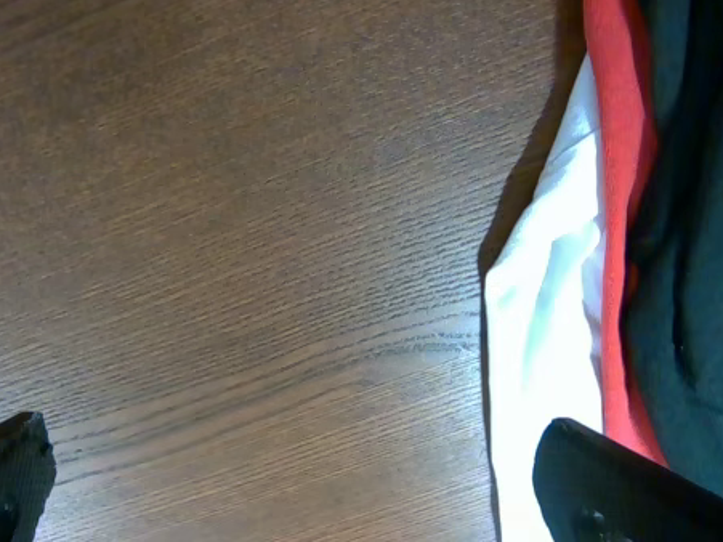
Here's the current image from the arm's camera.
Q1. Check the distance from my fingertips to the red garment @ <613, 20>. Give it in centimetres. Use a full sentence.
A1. The distance separating the red garment @ <613, 20> from the fingertips is 17 centimetres.

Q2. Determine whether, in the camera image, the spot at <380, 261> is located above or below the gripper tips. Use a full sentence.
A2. The spot at <380, 261> appears above the gripper tips in the camera image.

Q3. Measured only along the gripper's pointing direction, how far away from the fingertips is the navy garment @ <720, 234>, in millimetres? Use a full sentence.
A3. Along the gripper's pointing direction, the navy garment @ <720, 234> lies ahead of the fingertips by 95 millimetres.

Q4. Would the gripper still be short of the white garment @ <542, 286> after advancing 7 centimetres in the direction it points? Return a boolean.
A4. True

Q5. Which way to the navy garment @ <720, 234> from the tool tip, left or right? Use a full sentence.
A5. Relative to my fingers, the navy garment @ <720, 234> is on my right.

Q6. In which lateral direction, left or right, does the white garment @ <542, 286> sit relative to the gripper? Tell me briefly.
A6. The white garment @ <542, 286> is positioned to the gripper's right.

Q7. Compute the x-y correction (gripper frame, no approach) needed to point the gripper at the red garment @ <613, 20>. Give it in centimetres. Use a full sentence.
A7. Move the gripper 11 centimetres to the right and 7 centimetres up.

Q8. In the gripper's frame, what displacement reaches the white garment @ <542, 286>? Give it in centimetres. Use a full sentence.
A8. It's 10 centimetres to the right, 3 centimetres down and 12 centimetres forward in the gripper's frame.

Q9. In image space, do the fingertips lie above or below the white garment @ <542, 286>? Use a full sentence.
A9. In the image, the fingertips are below the white garment @ <542, 286>.

